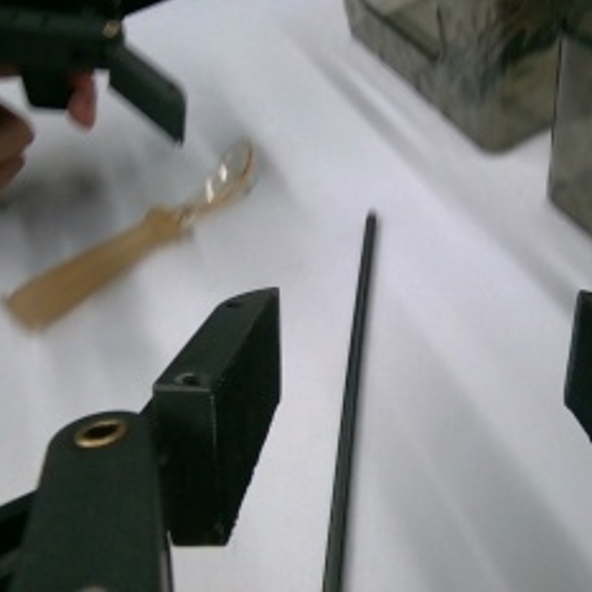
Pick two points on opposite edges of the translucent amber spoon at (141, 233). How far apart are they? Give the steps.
Real span ≈ 12.3 cm
Endpoints: (17, 317), (253, 159)
Span in pixels = √((253 − 17)² + (317 − 159)²) = 284 px
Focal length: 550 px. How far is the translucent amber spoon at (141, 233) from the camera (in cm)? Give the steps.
Distance from the camera = focal length × real span ÷ span in pixels = 550 × 12.3 ÷ 284 = 23.8 cm
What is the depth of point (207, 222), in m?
0.26
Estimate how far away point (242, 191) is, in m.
0.27
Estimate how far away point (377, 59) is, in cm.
31.8
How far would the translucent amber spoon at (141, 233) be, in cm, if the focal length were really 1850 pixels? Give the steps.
Distance from the camera = focal length × real span ÷ span in pixels = 1850 × 12.3 ÷ 284 = 80.1 cm
